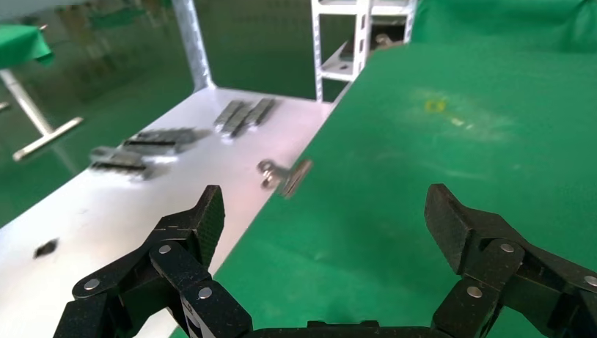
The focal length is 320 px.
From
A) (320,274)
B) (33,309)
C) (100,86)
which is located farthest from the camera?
(100,86)

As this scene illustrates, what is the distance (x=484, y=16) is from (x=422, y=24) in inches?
7.75

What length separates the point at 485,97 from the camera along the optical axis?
0.53 meters

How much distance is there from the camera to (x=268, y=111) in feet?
2.44

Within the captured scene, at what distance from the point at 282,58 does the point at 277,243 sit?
247.4 centimetres

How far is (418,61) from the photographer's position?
0.65 metres

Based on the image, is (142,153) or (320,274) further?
(142,153)

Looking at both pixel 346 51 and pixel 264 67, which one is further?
pixel 264 67

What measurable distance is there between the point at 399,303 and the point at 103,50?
2.81m

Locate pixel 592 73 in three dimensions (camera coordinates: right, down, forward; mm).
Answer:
(526, -171, 563)

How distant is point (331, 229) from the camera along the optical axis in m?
0.34

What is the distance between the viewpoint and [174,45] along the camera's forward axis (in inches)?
108.75

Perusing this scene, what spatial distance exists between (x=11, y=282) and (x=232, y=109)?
0.48 metres

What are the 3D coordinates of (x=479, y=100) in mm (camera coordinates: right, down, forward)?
(301, -115, 526)

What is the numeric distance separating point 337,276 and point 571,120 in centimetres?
44.4

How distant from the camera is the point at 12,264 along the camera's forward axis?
46.5 cm

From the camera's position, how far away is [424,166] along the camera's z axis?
0.41 meters

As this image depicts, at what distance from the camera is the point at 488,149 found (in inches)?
17.00

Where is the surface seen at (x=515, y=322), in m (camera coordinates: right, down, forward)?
(0.180, 0.127, 0.258)

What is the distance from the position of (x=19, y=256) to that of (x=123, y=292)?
534 millimetres

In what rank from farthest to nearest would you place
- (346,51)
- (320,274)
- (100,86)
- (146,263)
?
(100,86) > (346,51) > (320,274) > (146,263)

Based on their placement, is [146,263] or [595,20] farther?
[595,20]

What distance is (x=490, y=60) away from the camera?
63.1 centimetres
